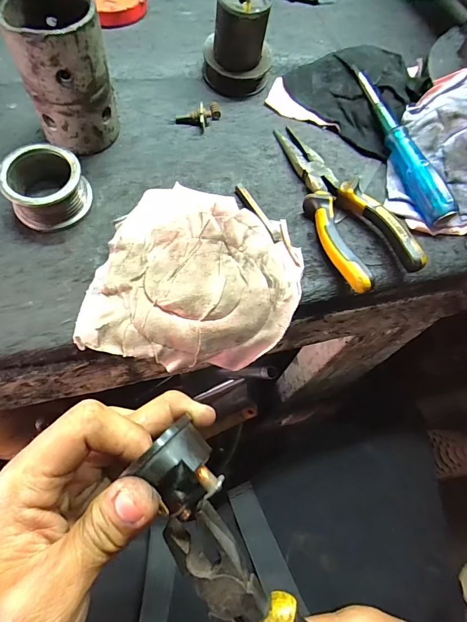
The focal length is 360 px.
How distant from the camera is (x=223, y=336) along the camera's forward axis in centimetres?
27.7

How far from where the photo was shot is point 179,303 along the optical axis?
26.6 centimetres

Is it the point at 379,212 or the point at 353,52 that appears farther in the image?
the point at 353,52

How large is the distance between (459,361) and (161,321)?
1.073 metres

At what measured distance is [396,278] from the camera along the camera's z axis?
310 millimetres

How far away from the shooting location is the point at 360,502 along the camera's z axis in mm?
438

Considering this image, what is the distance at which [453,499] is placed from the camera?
1108 millimetres

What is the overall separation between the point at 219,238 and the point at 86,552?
0.740 ft

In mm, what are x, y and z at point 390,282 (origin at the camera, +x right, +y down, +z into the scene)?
(134, -24, 310)

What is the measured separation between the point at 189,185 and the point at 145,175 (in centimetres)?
4.2

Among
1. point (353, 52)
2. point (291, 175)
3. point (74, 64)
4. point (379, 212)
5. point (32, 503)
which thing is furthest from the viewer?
point (353, 52)

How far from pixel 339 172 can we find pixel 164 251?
19.3cm

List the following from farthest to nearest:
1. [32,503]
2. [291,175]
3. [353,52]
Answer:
1. [353,52]
2. [291,175]
3. [32,503]

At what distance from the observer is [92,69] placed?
0.275 m

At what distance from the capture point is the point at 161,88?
38.4 cm

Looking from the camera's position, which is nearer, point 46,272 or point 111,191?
point 46,272

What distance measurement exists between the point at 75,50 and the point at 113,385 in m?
0.262

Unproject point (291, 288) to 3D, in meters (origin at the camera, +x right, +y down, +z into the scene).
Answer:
(0.046, -0.018, 0.290)

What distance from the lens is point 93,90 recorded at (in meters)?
0.288

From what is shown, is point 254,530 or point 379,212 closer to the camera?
point 379,212

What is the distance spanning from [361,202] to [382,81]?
0.161 m

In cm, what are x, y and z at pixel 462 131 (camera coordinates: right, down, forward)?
(21.5, -16.9, 34.2)

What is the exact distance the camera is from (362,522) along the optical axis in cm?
42.0
